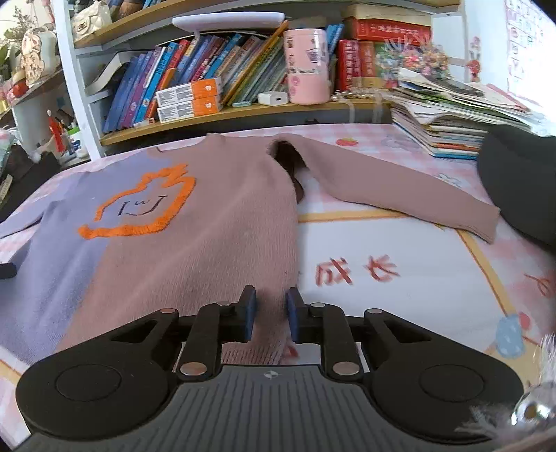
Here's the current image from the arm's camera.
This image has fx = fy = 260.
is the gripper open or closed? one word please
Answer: closed
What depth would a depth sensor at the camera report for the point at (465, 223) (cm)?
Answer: Roughly 20.1 centimetres
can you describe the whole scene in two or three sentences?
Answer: a brownish-pink and blue garment with an orange design is spread out on a table with a patterned, flowery cover, with one sleeve stretched off to the right. black gripper parts are in the foreground at the bottom. behind the table there's a wooden shelf with books and other small items, and a stack of papers sits to the right.
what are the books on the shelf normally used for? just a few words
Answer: reading
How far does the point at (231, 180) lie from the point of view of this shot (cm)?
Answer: Roughly 28.5 centimetres
